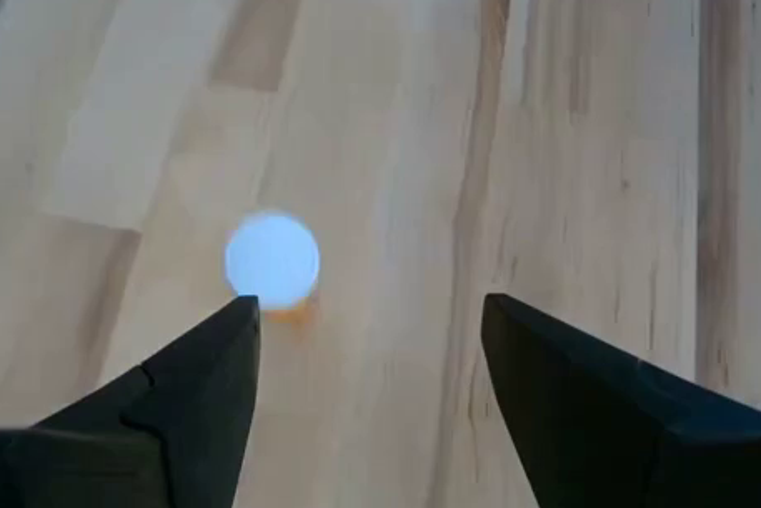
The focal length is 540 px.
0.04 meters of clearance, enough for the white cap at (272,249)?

Yes.

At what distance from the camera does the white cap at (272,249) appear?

About 14.9 centimeters.

